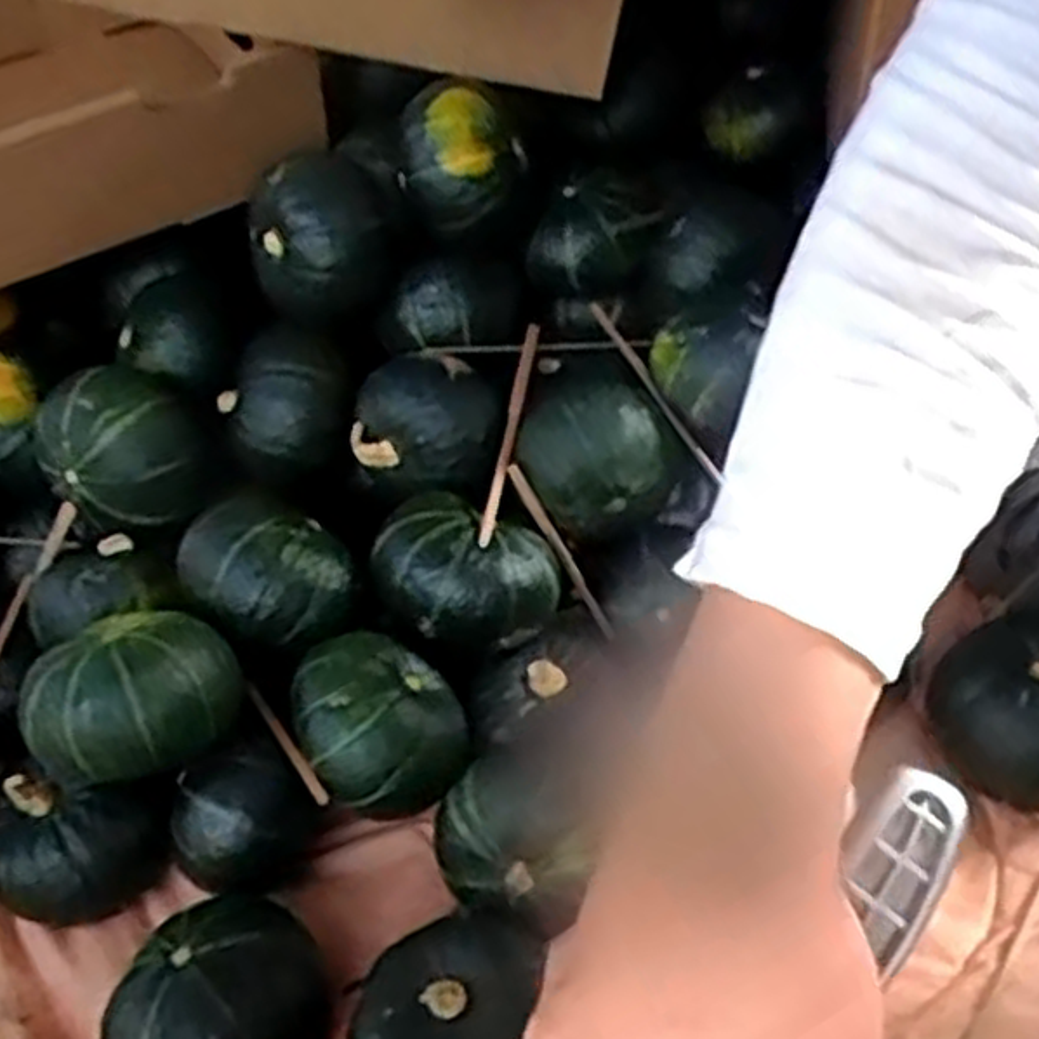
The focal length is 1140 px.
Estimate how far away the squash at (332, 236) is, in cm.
64.0
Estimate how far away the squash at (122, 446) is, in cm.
63.2
